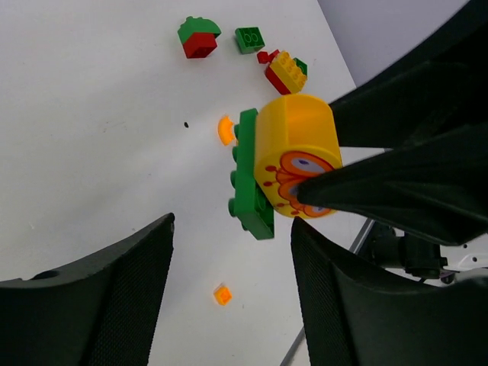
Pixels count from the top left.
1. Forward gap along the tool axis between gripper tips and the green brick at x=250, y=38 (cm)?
38.1cm
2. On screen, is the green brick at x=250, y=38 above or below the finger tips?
above
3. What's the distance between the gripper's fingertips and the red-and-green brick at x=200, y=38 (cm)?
31.2cm
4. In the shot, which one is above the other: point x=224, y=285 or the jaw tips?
the jaw tips
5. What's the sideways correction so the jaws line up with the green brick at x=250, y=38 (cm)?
1.2cm right
